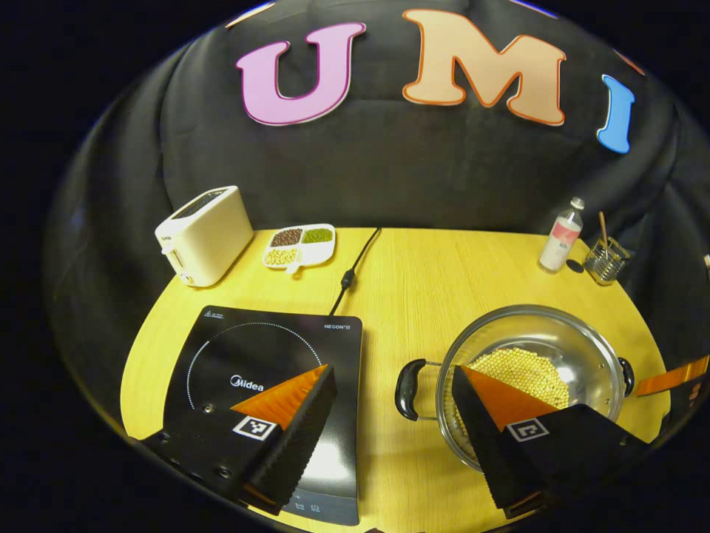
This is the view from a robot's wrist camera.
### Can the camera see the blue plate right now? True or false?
false

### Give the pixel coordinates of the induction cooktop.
(248,349)

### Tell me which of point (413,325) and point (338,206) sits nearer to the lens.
point (413,325)

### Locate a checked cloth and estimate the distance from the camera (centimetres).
checked cloth not found

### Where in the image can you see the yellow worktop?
(433,275)

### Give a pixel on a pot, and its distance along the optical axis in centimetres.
(535,371), 20.7 centimetres

